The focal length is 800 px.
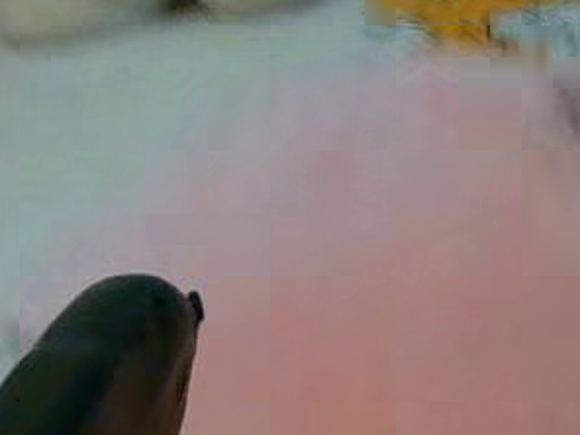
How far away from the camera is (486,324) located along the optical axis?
7.05 inches

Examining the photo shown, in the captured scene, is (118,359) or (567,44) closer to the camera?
(118,359)

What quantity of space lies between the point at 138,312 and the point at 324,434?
7.7cm

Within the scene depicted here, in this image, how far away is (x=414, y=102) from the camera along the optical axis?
296mm

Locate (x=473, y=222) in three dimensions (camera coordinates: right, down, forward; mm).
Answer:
(51, 1, 216)

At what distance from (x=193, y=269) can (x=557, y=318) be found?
0.10m

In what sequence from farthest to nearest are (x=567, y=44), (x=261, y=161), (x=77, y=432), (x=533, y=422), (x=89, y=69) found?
(x=89, y=69)
(x=567, y=44)
(x=261, y=161)
(x=533, y=422)
(x=77, y=432)

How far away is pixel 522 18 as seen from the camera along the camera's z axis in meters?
0.84

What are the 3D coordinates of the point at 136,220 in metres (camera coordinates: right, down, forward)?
(-0.047, 0.001, 0.256)

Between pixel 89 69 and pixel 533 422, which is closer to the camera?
pixel 533 422

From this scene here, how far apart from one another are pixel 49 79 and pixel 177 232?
76.8cm

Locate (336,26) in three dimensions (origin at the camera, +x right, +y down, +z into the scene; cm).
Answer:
(5.5, -22.5, 94.8)

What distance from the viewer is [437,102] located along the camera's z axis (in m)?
0.29

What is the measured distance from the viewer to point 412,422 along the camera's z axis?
0.15 metres

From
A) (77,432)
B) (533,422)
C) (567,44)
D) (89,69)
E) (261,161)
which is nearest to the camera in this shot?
(77,432)

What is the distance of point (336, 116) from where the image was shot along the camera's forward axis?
29.7cm

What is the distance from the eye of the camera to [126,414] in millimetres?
82

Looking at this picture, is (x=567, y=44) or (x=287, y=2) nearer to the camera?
(x=567, y=44)

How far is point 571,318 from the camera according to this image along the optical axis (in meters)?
0.18

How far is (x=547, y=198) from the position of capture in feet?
0.74

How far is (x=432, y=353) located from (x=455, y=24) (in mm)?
740

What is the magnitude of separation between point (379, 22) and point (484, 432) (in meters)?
0.82
